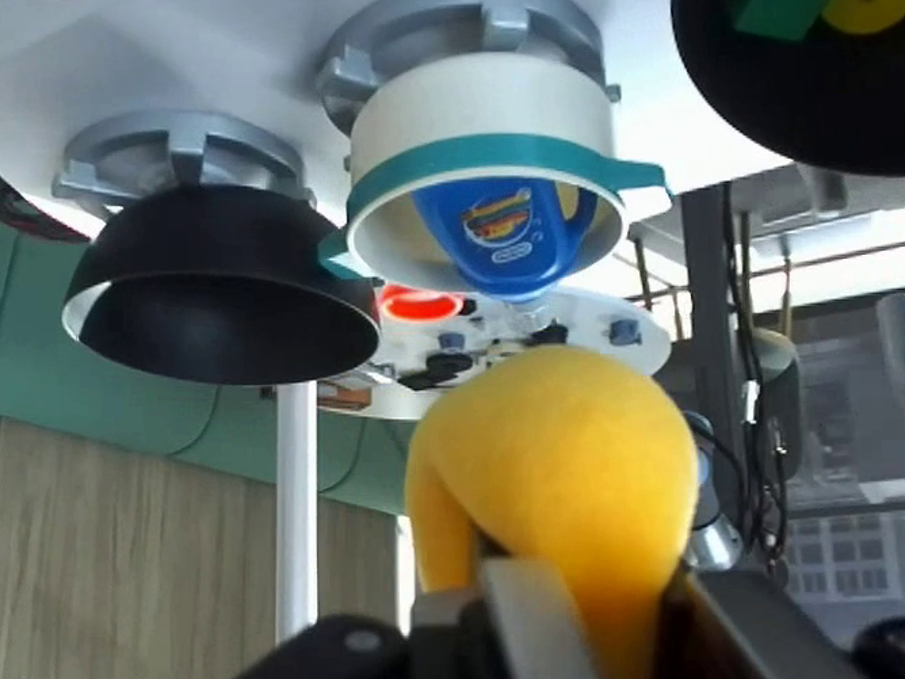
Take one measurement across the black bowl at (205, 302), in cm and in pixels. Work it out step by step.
Actual span ≈ 14.6 cm
Edges: (74, 277), (373, 292)
Apparent span = √((373 − 74)² + (292 − 277)²) = 299 px
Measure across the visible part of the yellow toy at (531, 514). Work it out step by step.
Actual span ≈ 4.1 cm
Edges: (406, 481), (682, 554)
Apparent span = √((682 − 406)² + (554 − 481)²) = 285 px
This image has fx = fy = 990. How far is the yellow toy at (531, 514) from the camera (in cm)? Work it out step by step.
Depth = focal length × actual span ÷ apparent span = 990 × 4.1 ÷ 285 = 14.2 cm
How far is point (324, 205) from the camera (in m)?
0.569
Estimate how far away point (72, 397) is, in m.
2.562
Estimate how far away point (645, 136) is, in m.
0.518
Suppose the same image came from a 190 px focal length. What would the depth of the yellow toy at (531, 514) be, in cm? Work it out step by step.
Depth = focal length × actual span ÷ apparent span = 190 × 4.1 ÷ 285 = 2.7 cm
